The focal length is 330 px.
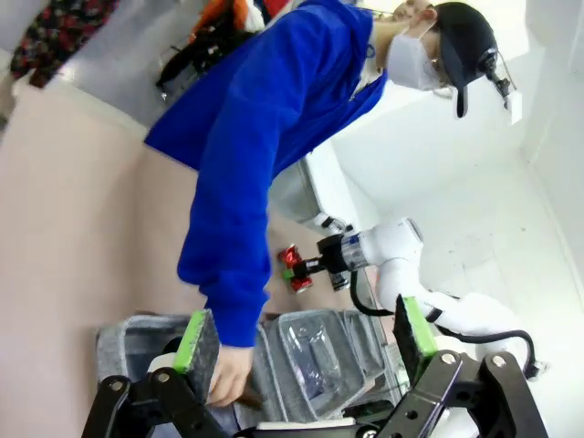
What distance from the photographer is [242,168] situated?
418 mm

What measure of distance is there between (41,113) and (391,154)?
2.778m

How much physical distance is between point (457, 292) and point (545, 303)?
977mm

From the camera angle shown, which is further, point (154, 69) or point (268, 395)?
point (154, 69)

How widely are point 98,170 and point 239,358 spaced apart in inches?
13.78

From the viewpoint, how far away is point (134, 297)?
0.432 m

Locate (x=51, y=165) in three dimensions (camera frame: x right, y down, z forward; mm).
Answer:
(-336, -81, 368)

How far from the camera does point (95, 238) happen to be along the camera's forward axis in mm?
406

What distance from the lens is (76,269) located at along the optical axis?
361 millimetres

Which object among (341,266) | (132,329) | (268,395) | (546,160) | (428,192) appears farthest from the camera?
(428,192)

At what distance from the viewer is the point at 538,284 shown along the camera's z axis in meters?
2.643

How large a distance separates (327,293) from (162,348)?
0.702 meters

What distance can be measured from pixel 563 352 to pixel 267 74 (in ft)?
11.772

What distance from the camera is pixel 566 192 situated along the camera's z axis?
92.70 inches

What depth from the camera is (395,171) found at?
3.070m

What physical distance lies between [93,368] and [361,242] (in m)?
0.601

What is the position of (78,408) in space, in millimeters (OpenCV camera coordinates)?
(-250, 214, 284)

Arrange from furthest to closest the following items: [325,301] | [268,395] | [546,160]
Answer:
[546,160] > [325,301] > [268,395]

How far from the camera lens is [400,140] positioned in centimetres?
261.7

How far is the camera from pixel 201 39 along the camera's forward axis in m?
1.955

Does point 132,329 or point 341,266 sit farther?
point 341,266

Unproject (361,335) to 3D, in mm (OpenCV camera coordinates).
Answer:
(238, 388, 1096)

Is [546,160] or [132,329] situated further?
[546,160]
